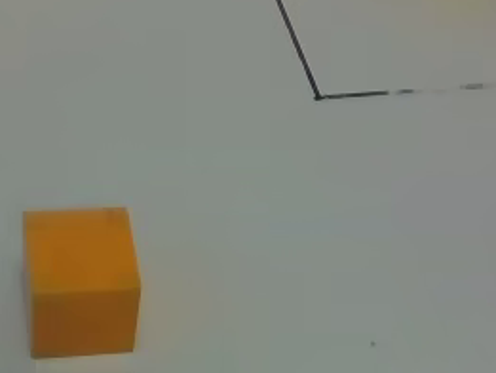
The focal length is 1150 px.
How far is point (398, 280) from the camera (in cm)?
47.5
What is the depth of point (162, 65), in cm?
54.6
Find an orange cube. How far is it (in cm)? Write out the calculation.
Pixel: (82, 280)
Edge pixels: (79, 210), (87, 354)
Apparent size = √((87 - 79)² + (354 - 210)²) = 144 px
Actual size ≈ 5.4 cm
Depth = focal length · actual size / apparent size = 1150 · 5.4 / 144 = 43.1 cm
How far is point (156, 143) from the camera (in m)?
0.52
